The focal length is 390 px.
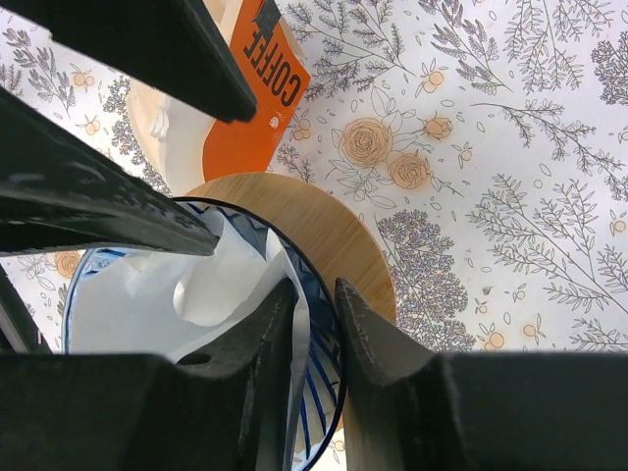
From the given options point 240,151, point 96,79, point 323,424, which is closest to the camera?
point 323,424

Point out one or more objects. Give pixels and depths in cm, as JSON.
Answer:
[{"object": "coffee filter", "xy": [148, 295], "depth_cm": 12.4}, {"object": "dripper", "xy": [316, 393], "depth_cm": 11.9}]

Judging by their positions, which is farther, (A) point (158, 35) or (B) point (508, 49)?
(B) point (508, 49)

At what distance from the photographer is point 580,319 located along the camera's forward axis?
10.77 inches

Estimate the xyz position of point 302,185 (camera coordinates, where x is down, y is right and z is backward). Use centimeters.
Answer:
(-2.2, -0.6, -15.8)

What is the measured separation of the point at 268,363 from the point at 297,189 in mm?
91

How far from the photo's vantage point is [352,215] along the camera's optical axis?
154 mm

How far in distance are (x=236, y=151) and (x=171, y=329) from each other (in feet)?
0.563

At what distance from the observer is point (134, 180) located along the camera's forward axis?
0.086m

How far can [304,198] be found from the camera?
158mm

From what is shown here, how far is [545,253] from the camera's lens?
0.278 metres

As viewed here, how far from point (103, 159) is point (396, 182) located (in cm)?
24.4

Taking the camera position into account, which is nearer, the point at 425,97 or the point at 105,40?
the point at 105,40

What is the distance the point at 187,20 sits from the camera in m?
0.099

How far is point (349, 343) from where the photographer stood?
0.314 ft

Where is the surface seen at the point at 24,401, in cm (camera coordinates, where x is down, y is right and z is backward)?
(1.3, -2.4, -3.1)

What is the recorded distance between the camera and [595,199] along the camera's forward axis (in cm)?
27.3

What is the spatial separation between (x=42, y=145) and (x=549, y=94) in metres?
0.318
